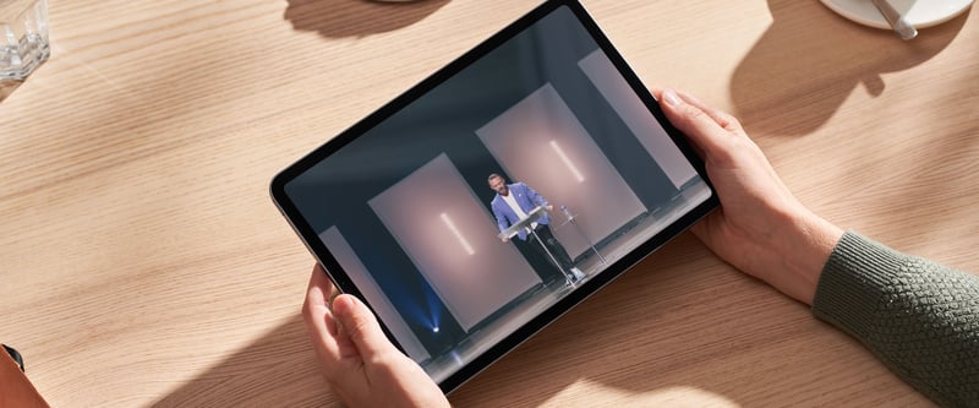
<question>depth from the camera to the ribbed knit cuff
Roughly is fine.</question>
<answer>I'd estimate 108 cm.</answer>
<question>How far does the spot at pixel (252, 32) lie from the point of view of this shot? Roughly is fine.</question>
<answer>Somewhere near 121 cm.</answer>
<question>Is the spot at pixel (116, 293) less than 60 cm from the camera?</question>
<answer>no</answer>
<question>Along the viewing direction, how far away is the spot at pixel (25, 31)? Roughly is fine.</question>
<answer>Approximately 118 cm.</answer>
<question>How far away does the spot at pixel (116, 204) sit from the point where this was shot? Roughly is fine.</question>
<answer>114 cm.</answer>
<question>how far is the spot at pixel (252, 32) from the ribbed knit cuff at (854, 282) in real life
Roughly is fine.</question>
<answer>I get 51 cm.</answer>
